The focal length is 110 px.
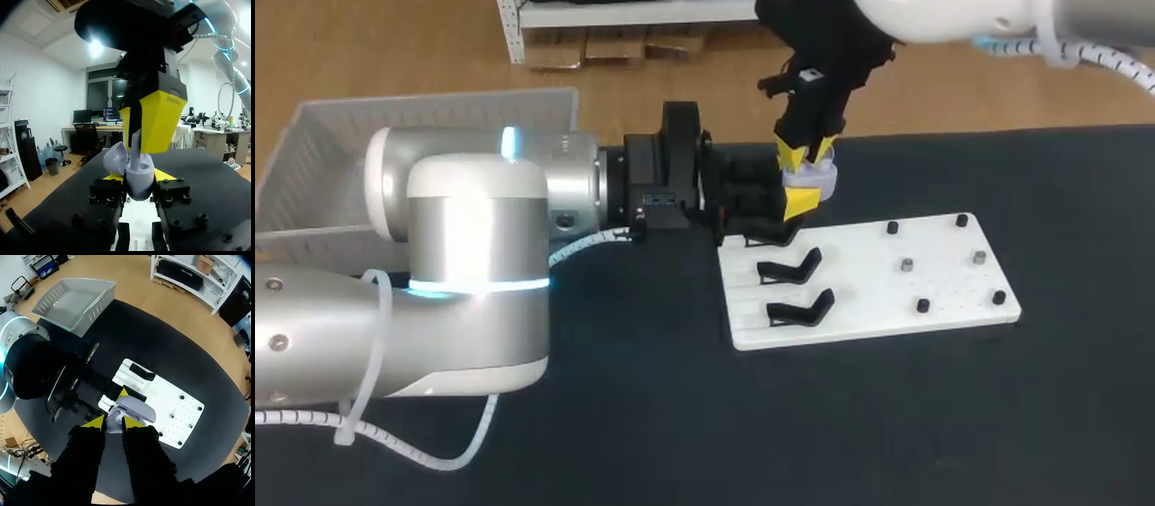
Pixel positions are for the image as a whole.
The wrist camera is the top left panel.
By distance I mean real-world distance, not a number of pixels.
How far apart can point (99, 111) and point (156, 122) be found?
3294mm

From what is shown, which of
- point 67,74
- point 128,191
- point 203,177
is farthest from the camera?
point 67,74

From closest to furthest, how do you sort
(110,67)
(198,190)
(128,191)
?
(128,191)
(198,190)
(110,67)

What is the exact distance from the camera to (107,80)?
3.116 meters

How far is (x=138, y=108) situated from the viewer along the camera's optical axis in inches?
3.50

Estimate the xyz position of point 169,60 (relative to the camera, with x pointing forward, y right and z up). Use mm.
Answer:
(62, 28, 45)

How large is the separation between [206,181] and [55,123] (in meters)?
2.798

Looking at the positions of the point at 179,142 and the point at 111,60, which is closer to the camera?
the point at 179,142

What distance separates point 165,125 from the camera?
6.2 centimetres

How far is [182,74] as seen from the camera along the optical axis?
97.32 inches

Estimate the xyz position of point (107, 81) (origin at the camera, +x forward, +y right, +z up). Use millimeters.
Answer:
(3123, -571, 1330)

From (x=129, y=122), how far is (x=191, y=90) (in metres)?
2.977

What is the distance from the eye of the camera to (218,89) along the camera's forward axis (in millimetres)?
2079

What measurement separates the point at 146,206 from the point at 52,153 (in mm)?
2282

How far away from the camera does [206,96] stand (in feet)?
7.089

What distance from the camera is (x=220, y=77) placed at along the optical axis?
2008mm

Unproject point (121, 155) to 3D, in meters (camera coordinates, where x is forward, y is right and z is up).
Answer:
(0.101, -0.005, -0.028)

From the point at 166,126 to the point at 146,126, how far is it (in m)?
0.013

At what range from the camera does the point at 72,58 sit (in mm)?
2218

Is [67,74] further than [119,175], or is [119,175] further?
[67,74]

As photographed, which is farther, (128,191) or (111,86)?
(111,86)

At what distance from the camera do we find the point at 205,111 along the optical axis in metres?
2.205

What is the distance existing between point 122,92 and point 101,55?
1.234 meters
